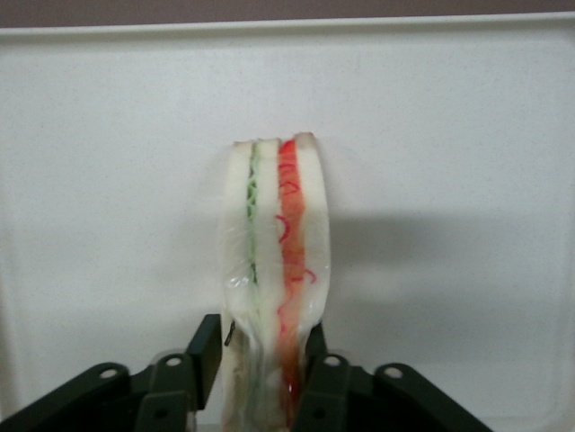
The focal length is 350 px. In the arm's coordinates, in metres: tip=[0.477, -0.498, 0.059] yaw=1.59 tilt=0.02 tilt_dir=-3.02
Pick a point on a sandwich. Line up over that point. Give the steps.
Sandwich: at (273, 243)
Spot straight below the gripper: (264, 332)
Gap right in the picture ≈ 0.006 m
Gap up in the picture ≈ 0.044 m
Picture right, in the arm's axes = (cos(yaw), sin(yaw)) = (cos(1.59), sin(1.59)) = (-0.019, 1.000)
Picture up, in the arm's axes = (-sin(yaw), cos(yaw)) = (-1.000, -0.019)
Move = gap right × picture right + gap up × picture up = 0.006 × (-0.019, 1.000) + 0.044 × (-1.000, -0.019) = (-0.044, 0.005) m
Goal = tip + move = (0.477, -0.498) + (-0.044, 0.005) = (0.433, -0.493) m
Length of the move = √((-0.044)² + 0.005²) = 0.044 m
Already lined up (within 0.02 m)? 0.044 ≥ 0.02, so no
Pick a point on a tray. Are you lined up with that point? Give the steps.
Tray: at (450, 135)
Spot straight below the gripper: (264, 332)
Gap right in the picture ≈ 0.107 m
Gap up in the picture ≈ 0.094 m
Picture right, in the arm's axes = (cos(yaw), sin(yaw)) = (cos(1.59), sin(1.59)) = (-0.019, 1.000)
Picture up, in the arm's axes = (-sin(yaw), cos(yaw)) = (-1.000, -0.019)
Move = gap right × picture right + gap up × picture up = 0.107 × (-0.019, 1.000) + 0.094 × (-1.000, -0.019) = (-0.096, 0.105) m
Goal = tip + move = (0.477, -0.498) + (-0.096, 0.105) = (0.381, -0.393) m
Length of the move = √((-0.096)² + 0.105²) = 0.142 m
Lined up (within 0.02 m)? 0.142 ≥ 0.02, so no
